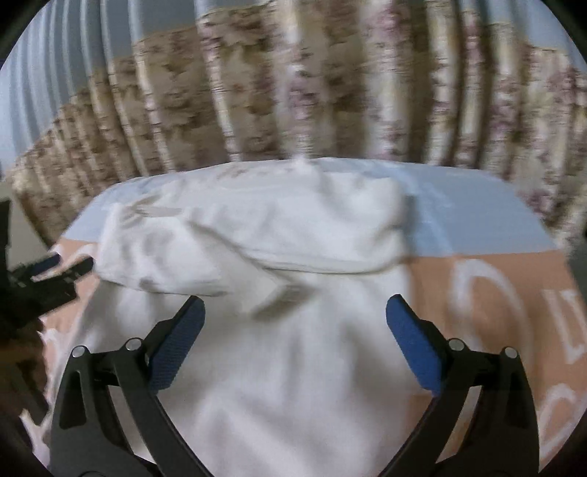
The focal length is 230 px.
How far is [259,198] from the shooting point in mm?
322

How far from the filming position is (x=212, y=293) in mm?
208

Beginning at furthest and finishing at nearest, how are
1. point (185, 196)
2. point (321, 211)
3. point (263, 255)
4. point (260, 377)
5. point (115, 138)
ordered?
point (115, 138) → point (185, 196) → point (321, 211) → point (263, 255) → point (260, 377)

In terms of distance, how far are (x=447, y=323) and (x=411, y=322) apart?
0.124 metres

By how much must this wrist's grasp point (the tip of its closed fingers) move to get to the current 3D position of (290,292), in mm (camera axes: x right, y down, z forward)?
(-5, 16, 72)

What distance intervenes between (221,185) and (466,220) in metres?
0.389

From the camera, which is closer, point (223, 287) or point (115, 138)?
point (223, 287)

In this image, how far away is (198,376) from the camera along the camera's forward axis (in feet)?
0.473

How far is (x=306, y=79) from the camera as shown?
0.414 meters

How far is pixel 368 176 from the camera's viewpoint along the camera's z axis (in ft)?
1.148

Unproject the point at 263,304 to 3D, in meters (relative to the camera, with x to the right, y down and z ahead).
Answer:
(-0.027, 0.063, 0.194)

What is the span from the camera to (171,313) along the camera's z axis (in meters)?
0.194

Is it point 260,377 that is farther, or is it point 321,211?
point 321,211

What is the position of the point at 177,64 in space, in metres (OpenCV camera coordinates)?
(-0.340, -0.498, 0.456)

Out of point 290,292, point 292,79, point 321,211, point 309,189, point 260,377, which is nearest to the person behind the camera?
point 260,377

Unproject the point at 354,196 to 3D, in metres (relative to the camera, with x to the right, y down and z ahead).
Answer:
(0.080, -0.050, 0.287)

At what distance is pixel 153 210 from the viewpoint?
0.328 m

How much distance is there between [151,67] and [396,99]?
0.647 metres

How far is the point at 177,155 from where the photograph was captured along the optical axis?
0.607 metres

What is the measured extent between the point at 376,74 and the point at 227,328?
568 mm

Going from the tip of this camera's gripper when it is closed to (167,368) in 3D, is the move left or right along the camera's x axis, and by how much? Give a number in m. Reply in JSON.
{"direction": "left", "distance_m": 0.048}

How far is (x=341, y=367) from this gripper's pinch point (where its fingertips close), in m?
0.071

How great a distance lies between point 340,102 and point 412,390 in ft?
2.014

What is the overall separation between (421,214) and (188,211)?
1.104 feet

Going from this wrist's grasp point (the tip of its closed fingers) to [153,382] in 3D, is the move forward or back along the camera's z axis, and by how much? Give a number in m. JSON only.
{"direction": "back", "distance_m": 0.078}

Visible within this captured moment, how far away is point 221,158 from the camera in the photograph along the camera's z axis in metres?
0.719

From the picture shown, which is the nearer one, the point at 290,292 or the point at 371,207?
the point at 290,292
